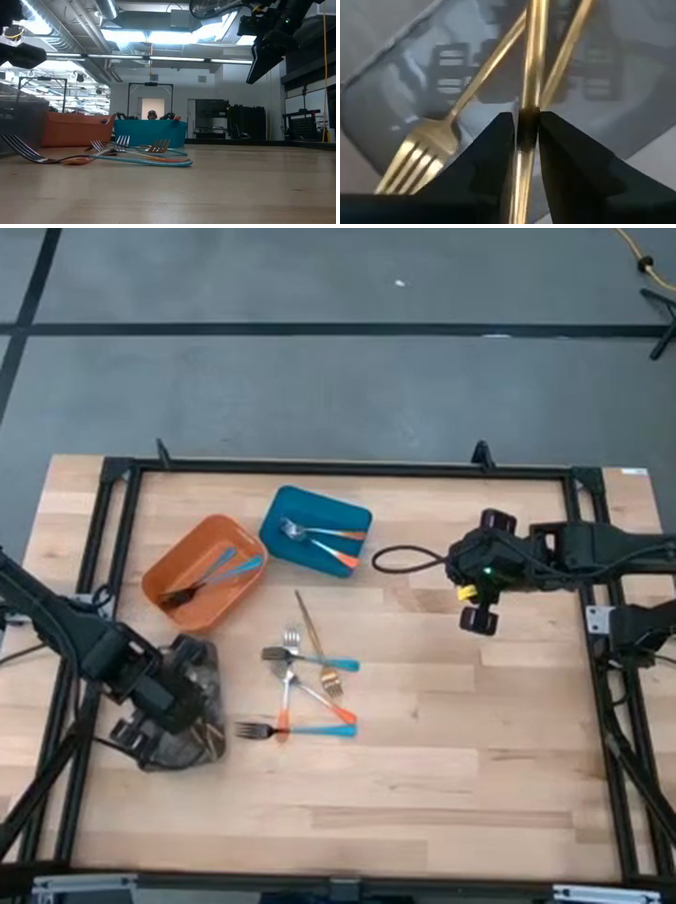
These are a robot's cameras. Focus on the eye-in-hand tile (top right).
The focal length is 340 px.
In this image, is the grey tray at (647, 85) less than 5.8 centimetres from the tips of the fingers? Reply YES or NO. NO
